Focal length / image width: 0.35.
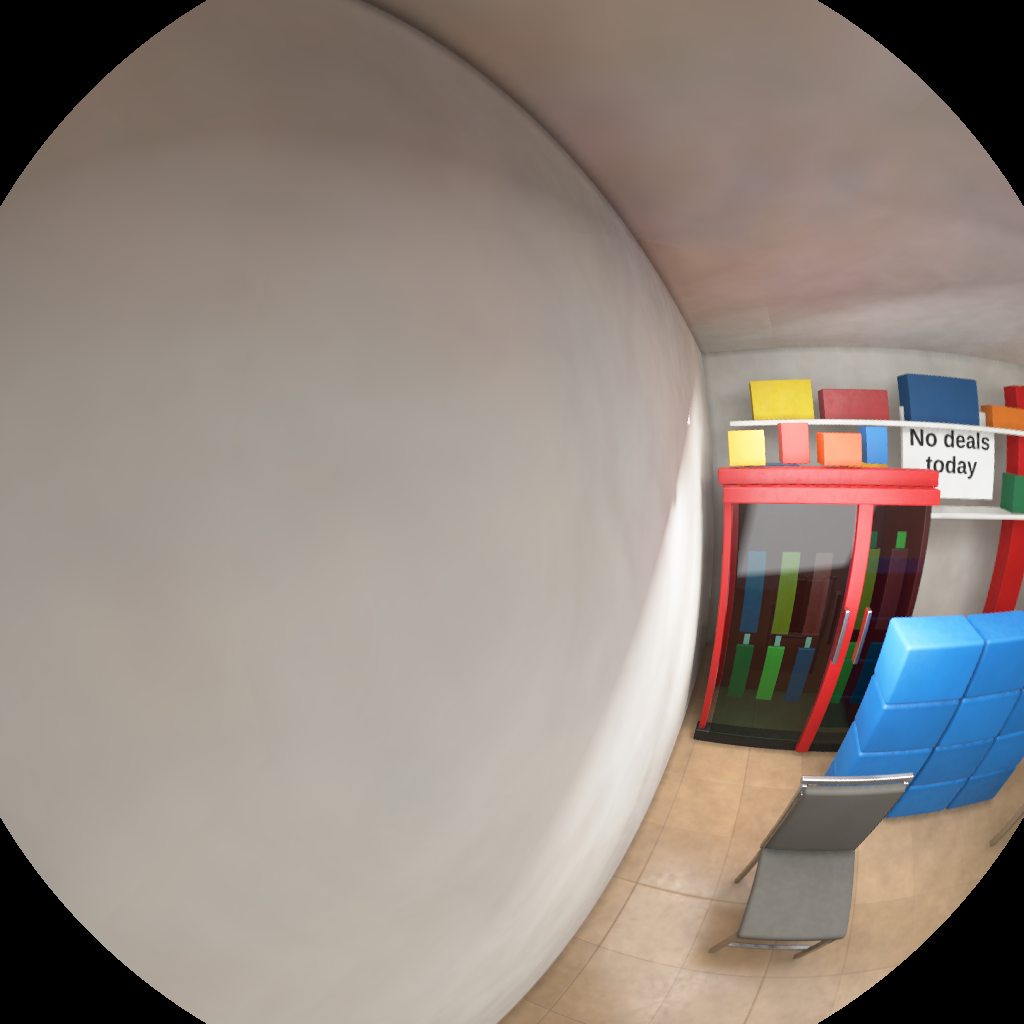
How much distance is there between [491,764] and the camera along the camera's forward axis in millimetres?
357

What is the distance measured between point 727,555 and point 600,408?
173.7 cm

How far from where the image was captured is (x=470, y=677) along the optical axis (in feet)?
1.08

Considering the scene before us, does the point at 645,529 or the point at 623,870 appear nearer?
the point at 645,529

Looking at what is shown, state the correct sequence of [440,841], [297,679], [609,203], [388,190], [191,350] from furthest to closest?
1. [609,203]
2. [440,841]
3. [388,190]
4. [297,679]
5. [191,350]

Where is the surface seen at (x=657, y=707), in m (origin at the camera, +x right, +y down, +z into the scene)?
(0.583, 0.783, 1.212)

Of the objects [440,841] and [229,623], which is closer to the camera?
[229,623]

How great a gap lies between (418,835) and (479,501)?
362mm

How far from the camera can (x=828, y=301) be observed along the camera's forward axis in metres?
1.22

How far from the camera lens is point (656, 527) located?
947 mm

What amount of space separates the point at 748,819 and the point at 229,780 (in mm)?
2653

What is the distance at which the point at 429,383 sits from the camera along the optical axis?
0.29 m

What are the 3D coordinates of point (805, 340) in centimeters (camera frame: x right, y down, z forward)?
(243.8, -142.5, 203.7)

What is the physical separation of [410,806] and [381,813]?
0.118ft

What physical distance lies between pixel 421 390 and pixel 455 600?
0.19m

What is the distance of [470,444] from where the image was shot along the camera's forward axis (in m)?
0.33

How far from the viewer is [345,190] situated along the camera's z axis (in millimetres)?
189

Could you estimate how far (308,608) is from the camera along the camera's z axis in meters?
0.20

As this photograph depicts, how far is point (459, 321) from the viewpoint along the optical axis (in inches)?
12.24

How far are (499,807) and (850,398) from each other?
310.9 centimetres

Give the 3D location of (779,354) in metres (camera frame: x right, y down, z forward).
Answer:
(2.418, -1.424, 2.398)

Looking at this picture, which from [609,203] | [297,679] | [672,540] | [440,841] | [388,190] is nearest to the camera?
[297,679]

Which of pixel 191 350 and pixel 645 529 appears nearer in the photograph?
pixel 191 350
